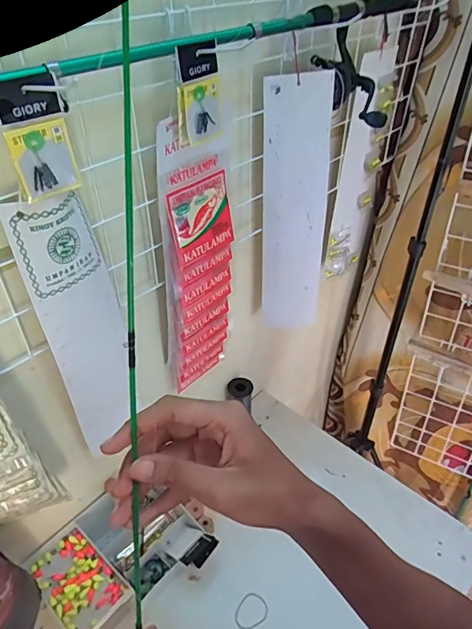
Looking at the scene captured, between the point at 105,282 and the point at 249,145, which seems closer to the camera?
the point at 105,282

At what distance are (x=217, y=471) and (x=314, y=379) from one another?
0.974m

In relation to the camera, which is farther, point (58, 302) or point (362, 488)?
point (362, 488)

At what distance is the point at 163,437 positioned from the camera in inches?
12.24

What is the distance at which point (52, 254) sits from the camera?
43.6 centimetres

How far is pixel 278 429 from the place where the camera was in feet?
3.039

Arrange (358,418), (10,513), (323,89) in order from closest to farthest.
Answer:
(10,513), (323,89), (358,418)

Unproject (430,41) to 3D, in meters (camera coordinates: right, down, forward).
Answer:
(0.340, -0.477, 0.793)

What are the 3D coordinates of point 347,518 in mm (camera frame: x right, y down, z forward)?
(79, 145, 322)

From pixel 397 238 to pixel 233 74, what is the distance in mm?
565

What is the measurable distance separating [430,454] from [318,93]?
918 mm

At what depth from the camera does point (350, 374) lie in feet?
4.059

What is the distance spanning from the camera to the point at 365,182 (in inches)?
32.77

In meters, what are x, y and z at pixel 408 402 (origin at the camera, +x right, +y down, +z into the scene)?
(0.413, 0.212, 1.087)

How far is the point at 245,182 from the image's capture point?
0.648 metres

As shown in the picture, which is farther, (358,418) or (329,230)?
(358,418)

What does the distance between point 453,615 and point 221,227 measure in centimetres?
46.2

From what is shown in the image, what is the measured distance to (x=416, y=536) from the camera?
30.24 inches

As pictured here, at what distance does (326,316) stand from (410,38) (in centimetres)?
57.2

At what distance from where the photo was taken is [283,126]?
604mm

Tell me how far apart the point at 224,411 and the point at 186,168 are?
1.088ft

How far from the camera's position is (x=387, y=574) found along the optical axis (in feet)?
1.058

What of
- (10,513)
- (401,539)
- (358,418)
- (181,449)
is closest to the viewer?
(181,449)
